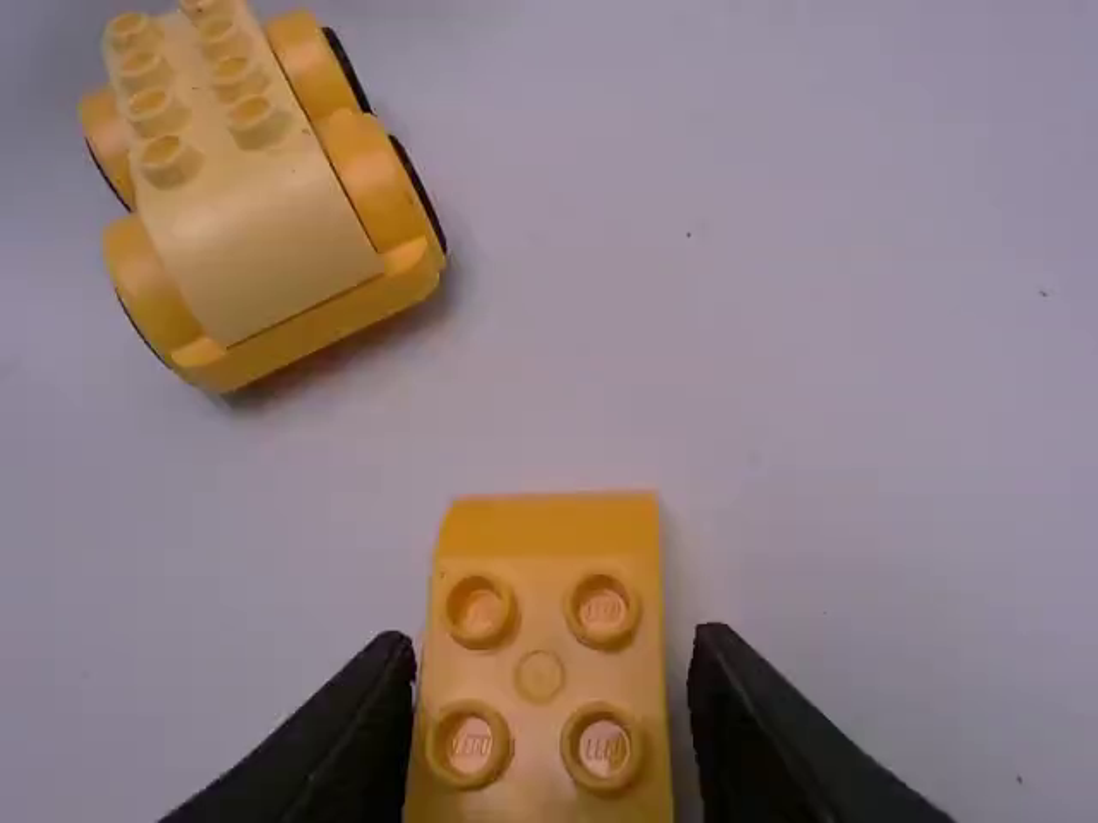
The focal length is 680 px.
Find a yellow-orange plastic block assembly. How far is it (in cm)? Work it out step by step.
Pixel: (542, 693)
Opposite edges: (422, 657), (663, 657)
Apparent size = 663 - 422 = 241 px
Real size ≈ 3.1 cm
Distance from the camera = focal length * real size / apparent size = 680 * 3.1 / 241 = 8.7 cm
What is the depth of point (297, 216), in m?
0.115
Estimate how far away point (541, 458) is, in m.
0.123
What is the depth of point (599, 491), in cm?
11.8
